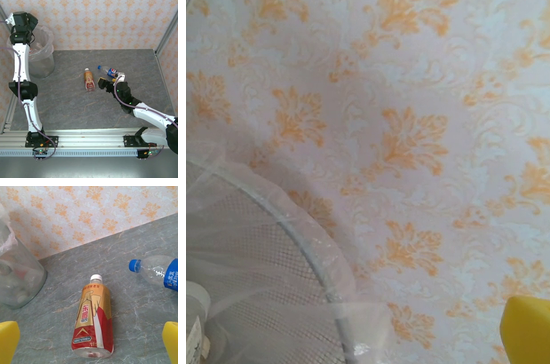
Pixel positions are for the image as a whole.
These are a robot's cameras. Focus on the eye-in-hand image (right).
With the gripper as reference, the bin @ (310, 235) sits to the left.
Only counting the approach direction, the bin @ (310, 235) is forward of the fingertip plane by 12.1 centimetres.
